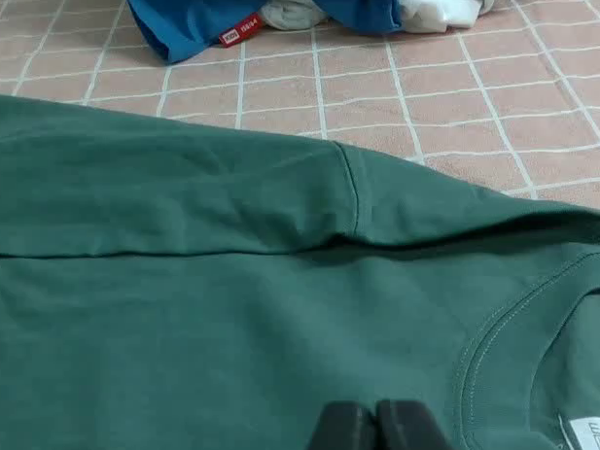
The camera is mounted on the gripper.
(1) Estimate the camera's range to the surface at (257, 36). In centimeters, please. Answer in a sentence.
Solution: In camera coordinates, the surface at (257, 36) has a depth of 61.2 cm.
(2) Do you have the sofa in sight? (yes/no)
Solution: No
(3) What depth would a depth sensor at the camera report for the collar located at (512, 328) in centimeters? Answer in a sentence. Not visible? Then just say null.
Solution: The z-distance from the camera to the collar located at (512, 328) is 33.8 cm.
(4) how far between the surface at (182, 359) and the surface at (300, 433)
In centimeters, please. Answer in a sentence.
Solution: distance from the surface at (182, 359) to the surface at (300, 433) is roughly 6.4 cm
